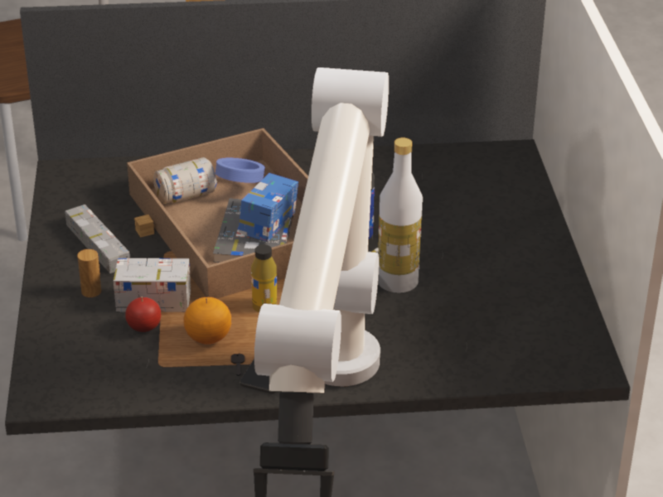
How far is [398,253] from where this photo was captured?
2.75 metres

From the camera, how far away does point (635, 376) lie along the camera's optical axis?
2.56 metres

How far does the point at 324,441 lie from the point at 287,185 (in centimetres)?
82.0

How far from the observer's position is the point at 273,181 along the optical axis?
292.4 centimetres

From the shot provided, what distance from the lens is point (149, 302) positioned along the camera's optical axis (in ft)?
8.78

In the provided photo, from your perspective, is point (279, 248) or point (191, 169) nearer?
point (279, 248)

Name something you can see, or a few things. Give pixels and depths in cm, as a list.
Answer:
- cylinder [89, 272]: 274.9 cm
- box [96, 236]: 288.0 cm

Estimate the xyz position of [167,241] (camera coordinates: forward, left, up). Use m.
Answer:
(2.909, 0.314, 0.014)

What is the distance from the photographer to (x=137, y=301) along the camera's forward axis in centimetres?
267.8

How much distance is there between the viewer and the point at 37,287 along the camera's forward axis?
9.206 feet

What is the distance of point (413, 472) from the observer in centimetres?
342.3

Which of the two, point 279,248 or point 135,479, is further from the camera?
point 135,479

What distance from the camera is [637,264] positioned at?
98.56 inches

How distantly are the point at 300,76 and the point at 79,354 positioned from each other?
87.1cm

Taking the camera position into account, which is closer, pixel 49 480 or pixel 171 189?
pixel 171 189

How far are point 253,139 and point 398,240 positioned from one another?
531mm

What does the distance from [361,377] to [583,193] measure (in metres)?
0.59

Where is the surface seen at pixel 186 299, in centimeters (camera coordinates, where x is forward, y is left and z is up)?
(272.9, 26.2, -9.2)
